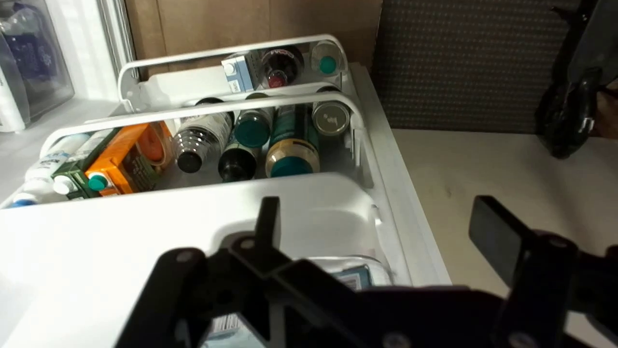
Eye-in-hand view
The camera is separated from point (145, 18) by 43.1 inches.
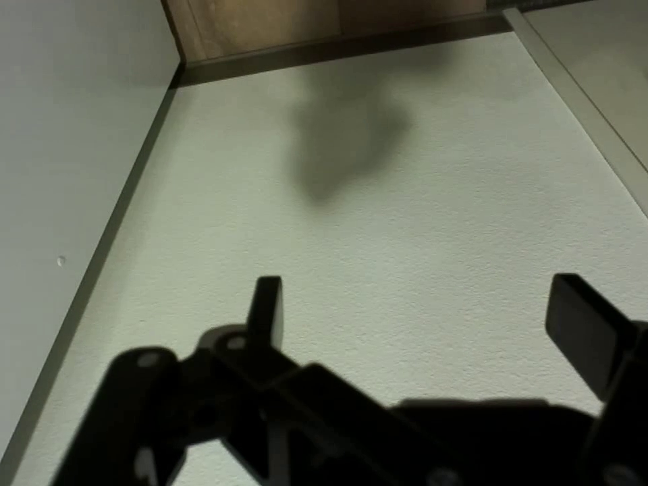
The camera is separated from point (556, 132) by 31.6 inches.
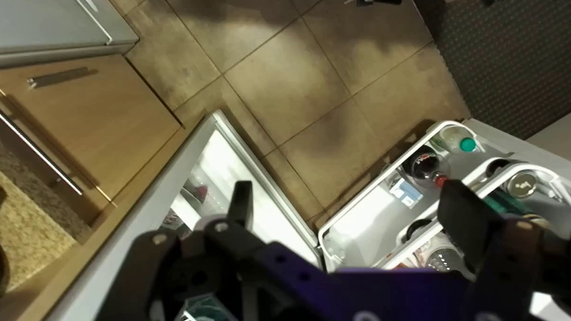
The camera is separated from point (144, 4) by 45.5 inches.
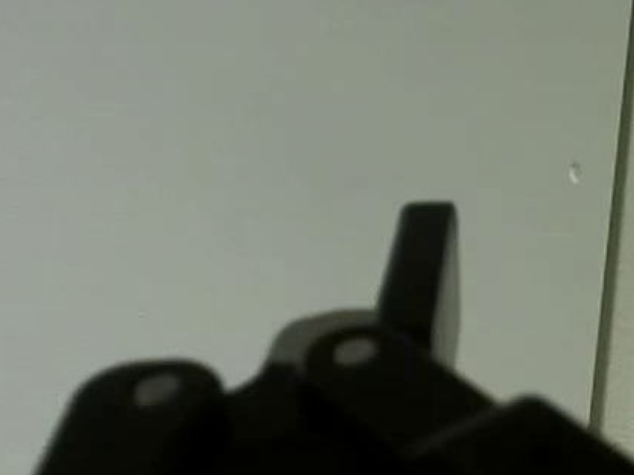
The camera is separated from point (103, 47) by 19.7 inches.
